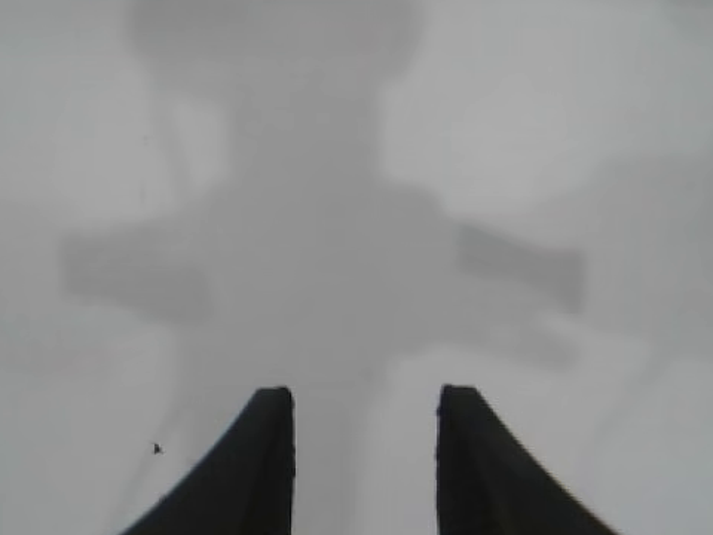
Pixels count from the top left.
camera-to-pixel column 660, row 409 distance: 262 millimeters
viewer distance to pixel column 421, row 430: 270 millimeters
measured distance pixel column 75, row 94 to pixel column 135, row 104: 21 millimeters
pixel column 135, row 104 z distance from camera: 257 millimeters
